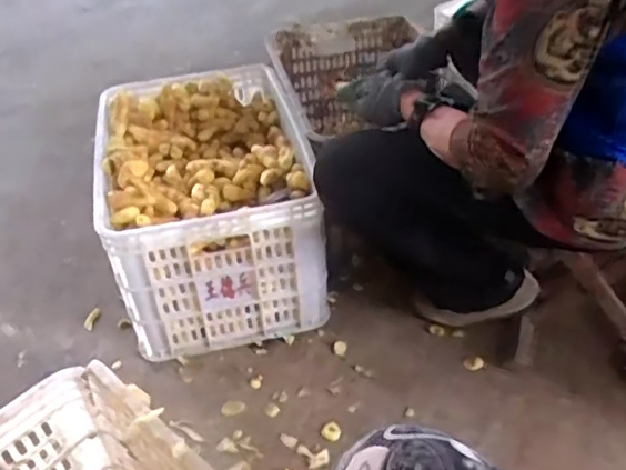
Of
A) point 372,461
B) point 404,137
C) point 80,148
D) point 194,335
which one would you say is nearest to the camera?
point 372,461

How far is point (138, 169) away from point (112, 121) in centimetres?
18.8

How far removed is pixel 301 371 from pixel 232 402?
0.125 m

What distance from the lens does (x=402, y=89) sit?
0.925 m

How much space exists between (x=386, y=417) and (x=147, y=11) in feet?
5.087

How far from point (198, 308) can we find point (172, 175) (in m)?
0.230

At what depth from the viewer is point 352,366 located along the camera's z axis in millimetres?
1091

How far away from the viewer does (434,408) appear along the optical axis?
102.2 cm

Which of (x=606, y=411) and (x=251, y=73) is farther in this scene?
(x=251, y=73)

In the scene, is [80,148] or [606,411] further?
[80,148]

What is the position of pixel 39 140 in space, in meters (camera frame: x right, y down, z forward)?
(-0.701, -0.242, 1.672)

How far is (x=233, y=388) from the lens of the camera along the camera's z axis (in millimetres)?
1078

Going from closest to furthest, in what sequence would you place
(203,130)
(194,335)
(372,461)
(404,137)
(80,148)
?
(372,461), (404,137), (194,335), (203,130), (80,148)

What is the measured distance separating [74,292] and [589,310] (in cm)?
92.1

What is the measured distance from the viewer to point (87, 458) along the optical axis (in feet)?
2.767

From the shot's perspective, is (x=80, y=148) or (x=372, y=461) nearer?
(x=372, y=461)

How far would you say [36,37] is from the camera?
213.7 centimetres

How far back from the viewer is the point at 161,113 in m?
1.215

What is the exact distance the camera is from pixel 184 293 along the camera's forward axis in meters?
1.049

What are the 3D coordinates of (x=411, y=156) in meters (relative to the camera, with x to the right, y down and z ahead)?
(0.129, -0.104, 0.858)

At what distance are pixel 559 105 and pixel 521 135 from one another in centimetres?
5.4

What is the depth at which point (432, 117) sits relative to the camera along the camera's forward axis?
2.936 feet

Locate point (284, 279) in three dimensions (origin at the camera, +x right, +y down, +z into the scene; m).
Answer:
(-0.047, 0.073, 1.077)
